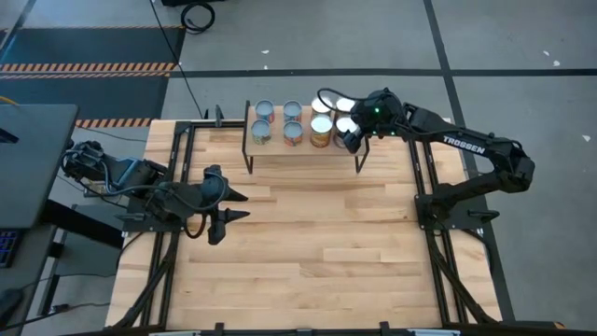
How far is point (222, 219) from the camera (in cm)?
62.0
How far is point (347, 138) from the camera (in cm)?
81.9
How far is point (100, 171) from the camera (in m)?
0.595
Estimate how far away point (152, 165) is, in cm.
58.1
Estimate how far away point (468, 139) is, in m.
0.675
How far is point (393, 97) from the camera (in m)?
0.712
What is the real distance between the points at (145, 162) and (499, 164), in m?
0.759
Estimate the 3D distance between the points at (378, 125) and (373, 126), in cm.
1.5
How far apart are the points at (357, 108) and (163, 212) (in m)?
0.649
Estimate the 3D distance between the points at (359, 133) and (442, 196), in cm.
32.1
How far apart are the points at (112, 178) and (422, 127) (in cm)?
67.3
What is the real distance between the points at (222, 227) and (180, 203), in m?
0.111
